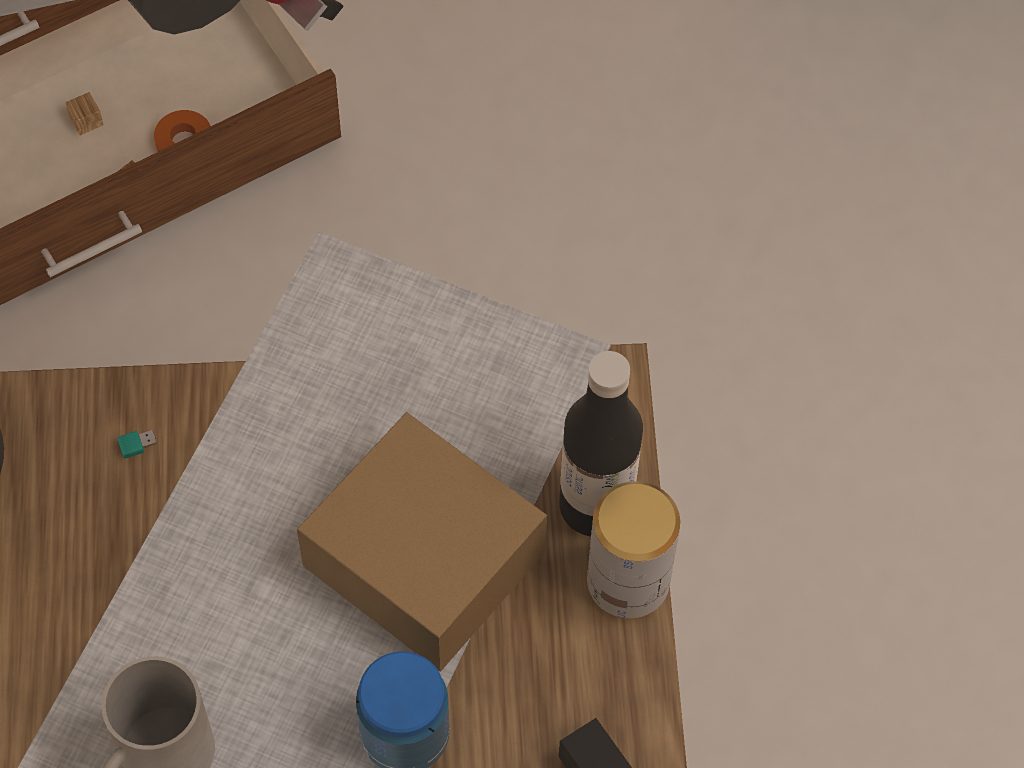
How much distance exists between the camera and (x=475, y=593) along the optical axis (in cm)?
179.9

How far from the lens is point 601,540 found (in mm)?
1771

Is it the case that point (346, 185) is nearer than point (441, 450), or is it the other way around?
point (441, 450)

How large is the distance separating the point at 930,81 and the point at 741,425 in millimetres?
558

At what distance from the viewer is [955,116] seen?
2977 mm

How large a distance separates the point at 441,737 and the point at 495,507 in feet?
0.604

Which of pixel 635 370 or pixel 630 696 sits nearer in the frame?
pixel 630 696

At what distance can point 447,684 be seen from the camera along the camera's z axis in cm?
184.2

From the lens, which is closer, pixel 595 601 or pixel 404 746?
pixel 404 746

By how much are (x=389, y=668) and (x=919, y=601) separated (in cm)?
107.5

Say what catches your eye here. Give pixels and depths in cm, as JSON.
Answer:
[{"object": "can", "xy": [632, 549], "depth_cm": 176.5}, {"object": "bottle", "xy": [599, 441], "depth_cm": 176.7}]

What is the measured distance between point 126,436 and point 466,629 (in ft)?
1.086

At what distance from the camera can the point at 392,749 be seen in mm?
1752

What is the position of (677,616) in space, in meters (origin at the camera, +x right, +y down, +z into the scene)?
(0.186, 0.262, 2.657)

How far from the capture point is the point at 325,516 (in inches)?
71.93

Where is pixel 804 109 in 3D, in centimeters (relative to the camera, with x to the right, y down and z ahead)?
(36.9, -34.7, 298.0)

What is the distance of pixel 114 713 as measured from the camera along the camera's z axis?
5.768 ft

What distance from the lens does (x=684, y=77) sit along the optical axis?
300.1 centimetres
